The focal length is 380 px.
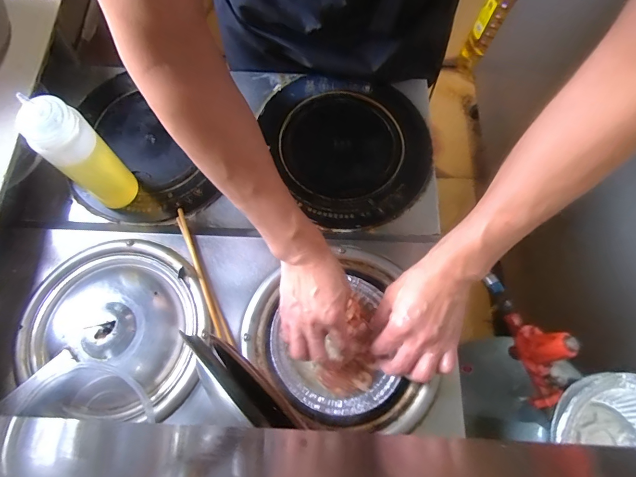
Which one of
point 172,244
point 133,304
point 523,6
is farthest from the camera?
point 523,6

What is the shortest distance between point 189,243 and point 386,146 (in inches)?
13.82

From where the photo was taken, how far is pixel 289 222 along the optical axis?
1.345ft

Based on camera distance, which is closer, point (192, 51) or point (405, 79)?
point (192, 51)

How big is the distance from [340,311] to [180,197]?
306 mm

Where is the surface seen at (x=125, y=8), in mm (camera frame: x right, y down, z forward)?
(-135, -160, 256)

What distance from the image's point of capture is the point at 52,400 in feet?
1.381

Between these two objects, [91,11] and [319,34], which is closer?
[319,34]

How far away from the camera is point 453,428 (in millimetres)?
466

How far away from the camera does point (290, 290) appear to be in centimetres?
45.5

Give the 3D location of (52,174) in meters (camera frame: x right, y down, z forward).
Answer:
(-0.435, -0.104, 0.590)

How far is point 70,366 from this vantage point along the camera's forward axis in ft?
1.472

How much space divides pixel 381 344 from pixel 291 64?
47.5cm

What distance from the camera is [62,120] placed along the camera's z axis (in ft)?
1.294

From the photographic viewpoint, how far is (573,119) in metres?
0.355

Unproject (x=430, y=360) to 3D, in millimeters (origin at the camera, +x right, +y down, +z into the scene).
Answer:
(124, 138, 442)

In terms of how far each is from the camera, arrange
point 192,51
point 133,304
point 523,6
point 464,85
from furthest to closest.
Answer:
point 464,85 > point 523,6 > point 133,304 > point 192,51

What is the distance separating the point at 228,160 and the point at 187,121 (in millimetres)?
52

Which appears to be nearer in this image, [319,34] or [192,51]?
[192,51]

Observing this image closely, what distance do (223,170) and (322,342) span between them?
0.229 m

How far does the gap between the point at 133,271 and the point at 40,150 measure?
0.683 ft

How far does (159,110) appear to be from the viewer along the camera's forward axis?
31.7 centimetres

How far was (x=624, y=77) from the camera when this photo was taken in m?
0.324
